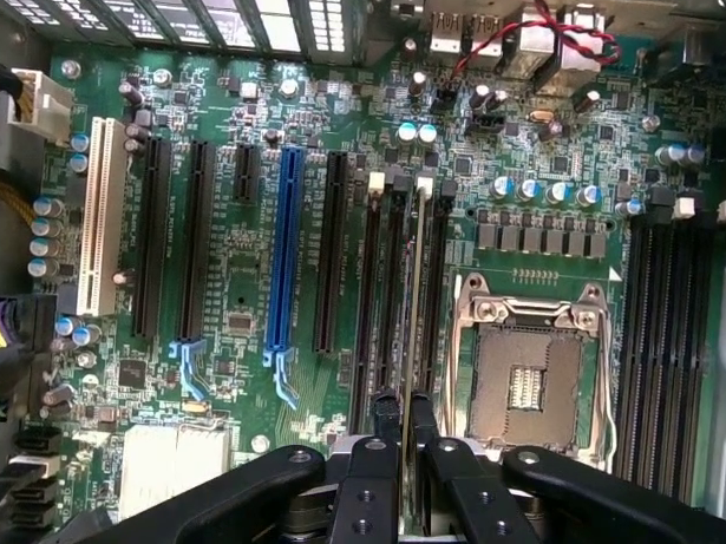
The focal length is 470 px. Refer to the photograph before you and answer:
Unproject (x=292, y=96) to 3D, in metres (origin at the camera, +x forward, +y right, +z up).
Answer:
(0.214, -0.033, 0.081)

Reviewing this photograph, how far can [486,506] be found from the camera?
8.2 centimetres

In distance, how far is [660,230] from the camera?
21.3cm

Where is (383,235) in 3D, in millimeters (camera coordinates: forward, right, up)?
(213, 9, 17)

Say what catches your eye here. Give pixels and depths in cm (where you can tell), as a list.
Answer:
- ram (412, 283)
- open processor socket (531, 367): 21.4 cm

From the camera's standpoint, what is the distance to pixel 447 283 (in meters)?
0.215

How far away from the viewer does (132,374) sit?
212 millimetres

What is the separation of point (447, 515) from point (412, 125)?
0.163m

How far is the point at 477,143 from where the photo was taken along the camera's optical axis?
0.217 meters

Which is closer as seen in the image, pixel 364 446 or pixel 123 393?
pixel 364 446

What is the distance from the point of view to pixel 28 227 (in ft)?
0.687

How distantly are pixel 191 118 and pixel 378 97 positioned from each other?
87 mm

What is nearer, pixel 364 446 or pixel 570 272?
pixel 364 446

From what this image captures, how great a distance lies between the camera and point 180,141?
0.701 ft

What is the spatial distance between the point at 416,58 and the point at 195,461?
0.209 metres

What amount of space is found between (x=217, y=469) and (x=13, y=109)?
0.173 meters

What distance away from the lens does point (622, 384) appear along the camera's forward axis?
0.701ft
